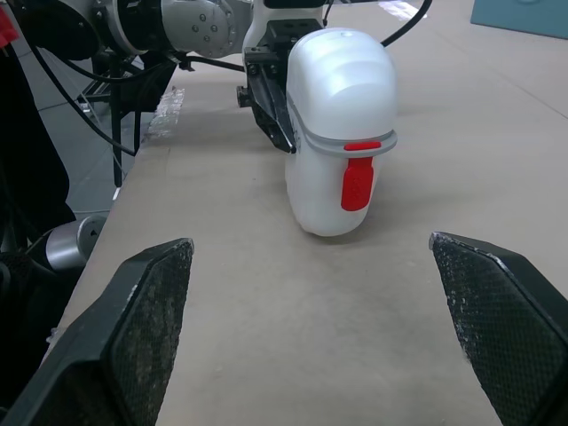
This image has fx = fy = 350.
Distance from the red latch at 357,182 to the spot at pixel 500,334, in mm? -> 103 millimetres.
What is the distance between the camera and the red latch at 357,182, in mm? -> 165 millimetres.
Figure out whether the spot at pixel 360,117 or the spot at pixel 175,194 is nearer the camera. -> The spot at pixel 360,117.
Any idea how far the spot at pixel 336,96 is from the spot at pixel 360,117, in mm? -> 13 millimetres.
what is distance between the spot at pixel 161,350 and the spot at pixel 329,45
Give it in mm. -> 136 millimetres.
Estimate depth: the spot at pixel 329,45. Give it in mm. -> 152 millimetres.
